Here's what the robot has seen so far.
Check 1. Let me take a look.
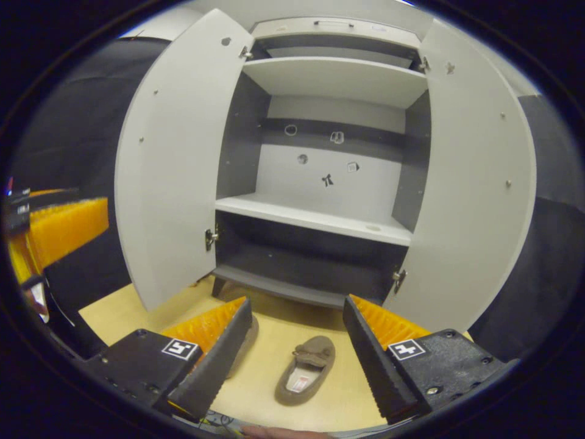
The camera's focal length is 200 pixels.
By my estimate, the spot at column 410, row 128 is 47.2 cm from the camera.
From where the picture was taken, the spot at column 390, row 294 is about 37.2 cm away.
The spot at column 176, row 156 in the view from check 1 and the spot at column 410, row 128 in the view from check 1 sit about 63.8 cm from each other.
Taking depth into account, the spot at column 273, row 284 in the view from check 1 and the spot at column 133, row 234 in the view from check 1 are 33.5 cm apart.
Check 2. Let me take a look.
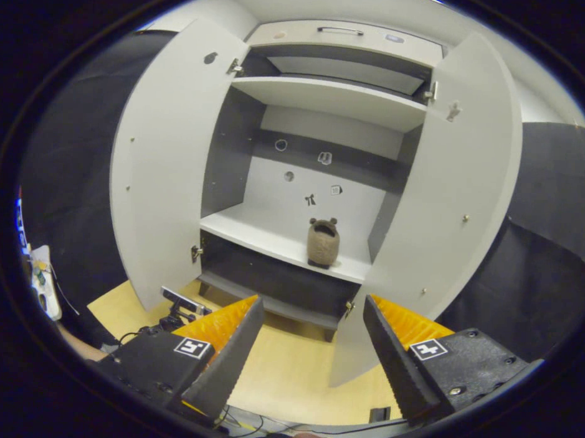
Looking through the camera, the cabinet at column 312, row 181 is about 68.6 cm away.
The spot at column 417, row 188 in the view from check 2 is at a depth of 27.8 cm.
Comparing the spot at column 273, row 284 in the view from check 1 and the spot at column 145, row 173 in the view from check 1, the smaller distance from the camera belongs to the spot at column 145, row 173 in the view from check 1.
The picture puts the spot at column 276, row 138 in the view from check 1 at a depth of 66.3 cm.
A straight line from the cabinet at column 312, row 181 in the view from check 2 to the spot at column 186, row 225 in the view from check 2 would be 44.4 cm long.
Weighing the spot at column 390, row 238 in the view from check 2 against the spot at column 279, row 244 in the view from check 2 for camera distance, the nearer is the spot at column 390, row 238 in the view from check 2.
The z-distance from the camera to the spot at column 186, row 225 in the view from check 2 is 46.3 cm.
